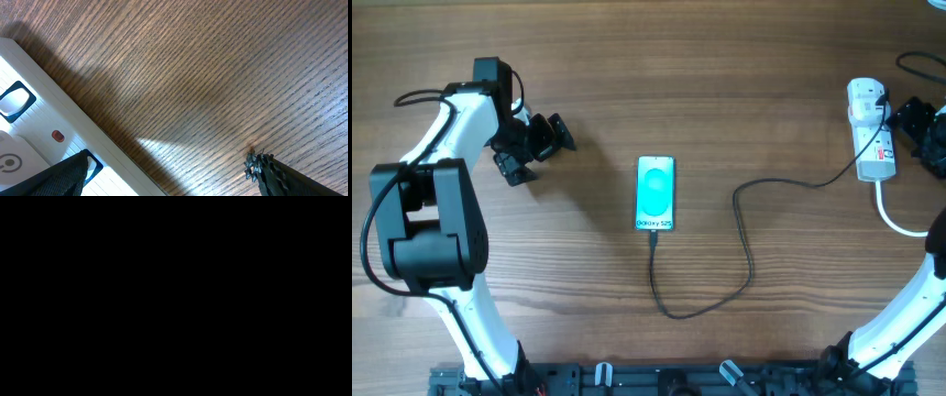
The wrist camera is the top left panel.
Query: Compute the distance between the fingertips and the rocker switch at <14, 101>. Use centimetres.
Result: 9.5 cm in a straight line.
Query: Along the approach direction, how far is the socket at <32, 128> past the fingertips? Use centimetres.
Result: 1.0 cm along the approach axis.
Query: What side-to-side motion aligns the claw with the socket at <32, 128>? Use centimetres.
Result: Best guess: 7.9 cm left.
